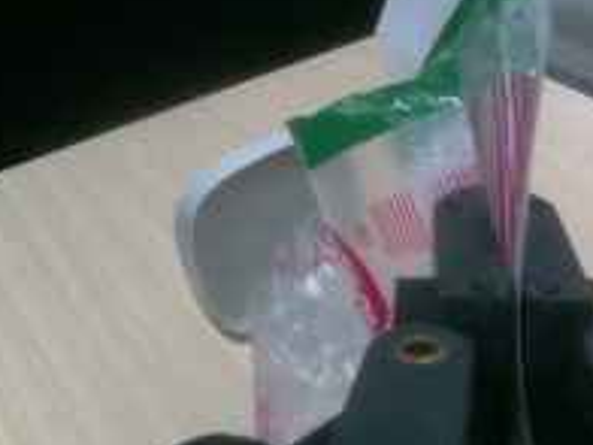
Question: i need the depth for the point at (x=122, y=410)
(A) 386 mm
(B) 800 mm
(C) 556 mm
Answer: A

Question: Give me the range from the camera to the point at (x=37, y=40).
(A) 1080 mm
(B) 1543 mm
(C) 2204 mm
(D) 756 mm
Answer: D

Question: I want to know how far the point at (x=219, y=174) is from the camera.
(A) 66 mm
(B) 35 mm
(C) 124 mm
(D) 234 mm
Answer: D

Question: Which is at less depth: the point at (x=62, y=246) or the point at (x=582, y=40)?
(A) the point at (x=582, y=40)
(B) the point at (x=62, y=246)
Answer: B

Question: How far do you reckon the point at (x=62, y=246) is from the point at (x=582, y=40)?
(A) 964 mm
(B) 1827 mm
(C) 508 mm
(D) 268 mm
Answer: B

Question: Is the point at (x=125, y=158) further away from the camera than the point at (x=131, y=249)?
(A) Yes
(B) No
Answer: A

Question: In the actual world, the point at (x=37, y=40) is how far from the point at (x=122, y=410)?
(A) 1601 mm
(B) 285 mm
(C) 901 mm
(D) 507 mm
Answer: D

